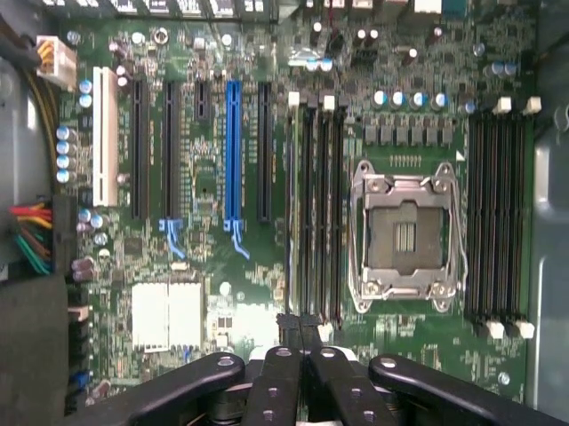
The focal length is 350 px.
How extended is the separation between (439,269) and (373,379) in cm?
16.0

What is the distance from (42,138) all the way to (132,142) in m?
0.055

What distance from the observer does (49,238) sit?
0.683 ft

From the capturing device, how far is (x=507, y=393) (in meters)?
0.245

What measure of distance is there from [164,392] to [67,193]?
0.194 meters

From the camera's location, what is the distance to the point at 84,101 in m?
0.220

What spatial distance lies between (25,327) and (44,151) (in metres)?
0.112

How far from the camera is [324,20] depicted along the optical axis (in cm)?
23.2

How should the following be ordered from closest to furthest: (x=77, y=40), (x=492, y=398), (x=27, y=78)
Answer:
1. (x=492, y=398)
2. (x=27, y=78)
3. (x=77, y=40)

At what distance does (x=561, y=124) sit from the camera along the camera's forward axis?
222mm

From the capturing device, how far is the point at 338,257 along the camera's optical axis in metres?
0.236

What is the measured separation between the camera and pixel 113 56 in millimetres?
228

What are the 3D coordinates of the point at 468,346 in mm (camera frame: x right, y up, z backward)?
(130, -91, -243)

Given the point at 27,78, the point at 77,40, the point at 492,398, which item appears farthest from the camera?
the point at 77,40

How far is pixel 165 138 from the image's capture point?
0.228 m

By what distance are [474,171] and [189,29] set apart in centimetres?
21.3

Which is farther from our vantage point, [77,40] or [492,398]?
[77,40]

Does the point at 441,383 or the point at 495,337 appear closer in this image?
the point at 441,383

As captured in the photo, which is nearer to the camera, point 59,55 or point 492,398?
point 492,398

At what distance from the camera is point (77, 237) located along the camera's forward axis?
0.747 ft

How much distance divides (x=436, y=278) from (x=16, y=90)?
0.284 metres

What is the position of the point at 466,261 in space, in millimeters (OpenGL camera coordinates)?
(123, -30, -234)

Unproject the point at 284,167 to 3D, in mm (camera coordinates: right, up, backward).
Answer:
(0, 33, -235)
